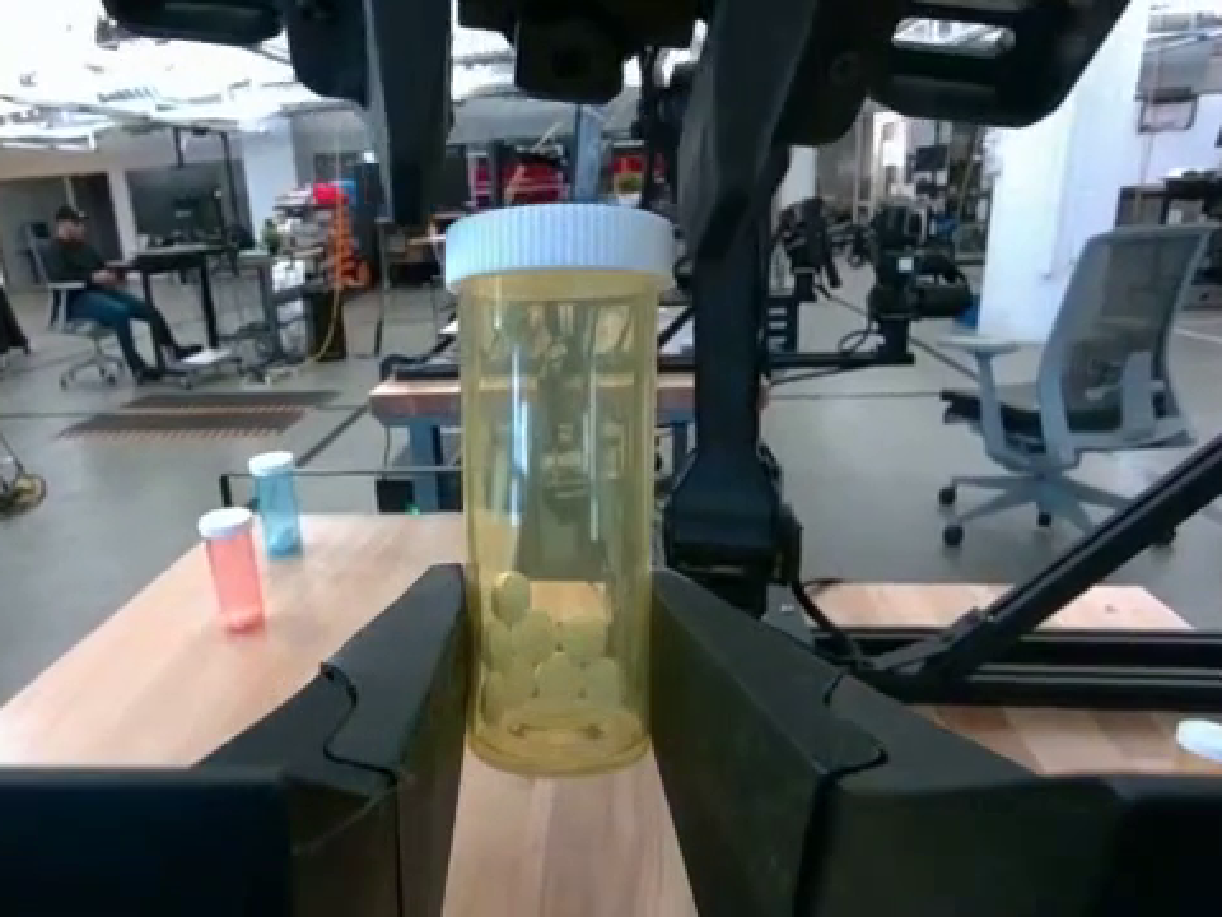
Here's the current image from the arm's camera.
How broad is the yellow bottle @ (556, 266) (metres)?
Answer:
About 0.022 metres.
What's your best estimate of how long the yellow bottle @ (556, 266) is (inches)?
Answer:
About 2.5 inches.
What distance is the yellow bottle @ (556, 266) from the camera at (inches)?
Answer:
About 3.5 inches.
